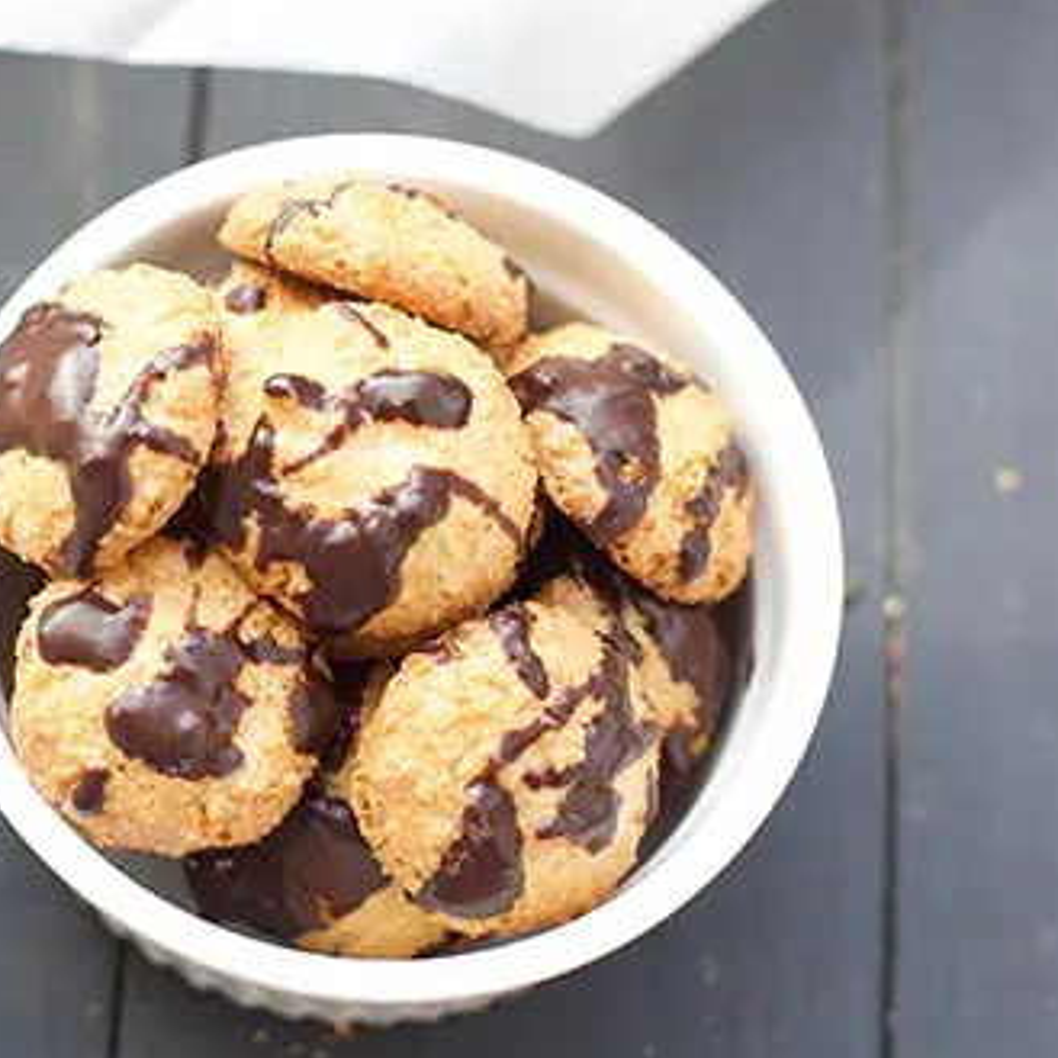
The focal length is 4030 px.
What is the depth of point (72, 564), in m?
0.442
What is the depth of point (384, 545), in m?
0.435
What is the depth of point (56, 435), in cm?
43.7
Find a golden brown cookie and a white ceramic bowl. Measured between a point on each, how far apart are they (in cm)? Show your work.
Golden brown cookie: at (368, 471), depth ≈ 43.6 cm
White ceramic bowl: at (567, 284), depth ≈ 47.9 cm
Gap across the image ≈ 3.5 cm
Depth gap = 47.9 - 43.6 = 4.3 cm
Straight-line distance = sqrt(gap across the image^2 + depth gap^2) = sqrt(3.5^2 + 4.3^2) = 5.5 cm
